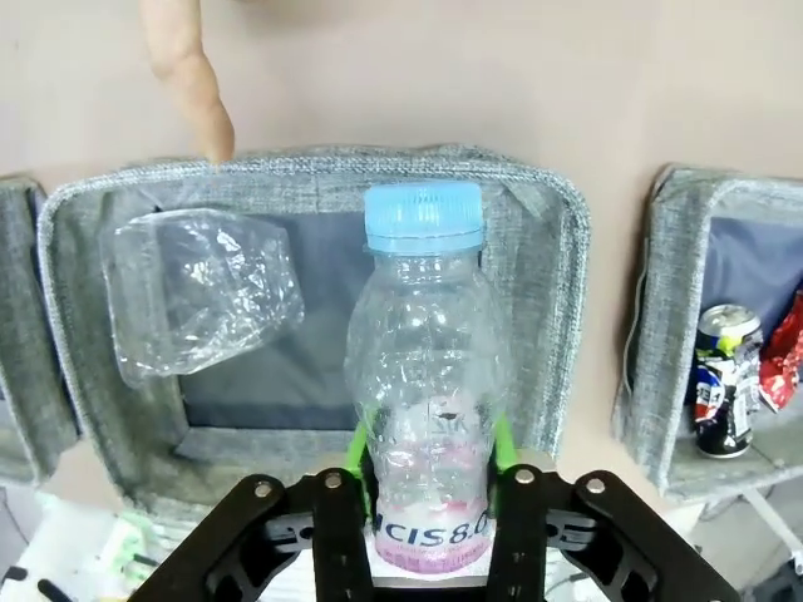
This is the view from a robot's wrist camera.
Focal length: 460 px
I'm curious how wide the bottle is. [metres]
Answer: 0.040
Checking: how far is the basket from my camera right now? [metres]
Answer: 0.248
